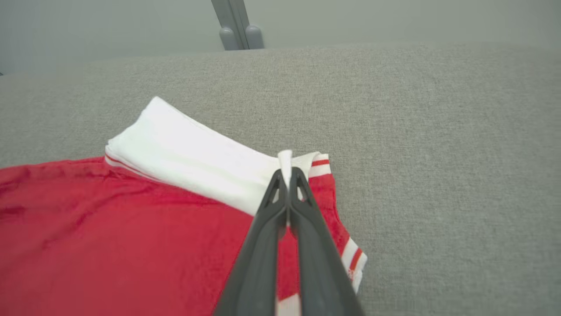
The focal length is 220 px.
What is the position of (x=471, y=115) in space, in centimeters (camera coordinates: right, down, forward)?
(17.9, -3.9, 19.6)

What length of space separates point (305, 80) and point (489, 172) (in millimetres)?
186

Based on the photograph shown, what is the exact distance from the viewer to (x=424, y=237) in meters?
0.151

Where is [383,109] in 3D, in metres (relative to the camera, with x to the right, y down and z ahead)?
(0.100, -0.046, 0.207)

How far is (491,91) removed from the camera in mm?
209

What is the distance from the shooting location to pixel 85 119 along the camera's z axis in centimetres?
24.6

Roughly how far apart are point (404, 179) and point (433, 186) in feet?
0.072

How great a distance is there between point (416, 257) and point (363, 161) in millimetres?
78

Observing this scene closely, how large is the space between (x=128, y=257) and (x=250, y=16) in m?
0.534

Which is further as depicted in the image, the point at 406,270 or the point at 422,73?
the point at 422,73

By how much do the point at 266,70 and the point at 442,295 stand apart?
25.8 cm

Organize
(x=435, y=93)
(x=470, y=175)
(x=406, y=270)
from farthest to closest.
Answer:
(x=435, y=93) > (x=470, y=175) > (x=406, y=270)

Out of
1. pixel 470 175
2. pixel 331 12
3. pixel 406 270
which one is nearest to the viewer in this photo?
pixel 406 270

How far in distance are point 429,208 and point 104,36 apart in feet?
2.715

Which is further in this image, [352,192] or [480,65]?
[480,65]

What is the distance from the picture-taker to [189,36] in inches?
22.05

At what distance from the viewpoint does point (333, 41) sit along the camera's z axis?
51.9 centimetres

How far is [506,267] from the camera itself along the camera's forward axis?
137 mm

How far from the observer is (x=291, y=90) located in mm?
232

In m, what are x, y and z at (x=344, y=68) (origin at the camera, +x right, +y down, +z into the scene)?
(0.073, -0.100, 0.244)

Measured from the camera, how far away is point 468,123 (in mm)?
192

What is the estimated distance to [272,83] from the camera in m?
0.242

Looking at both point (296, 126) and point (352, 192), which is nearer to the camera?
point (352, 192)
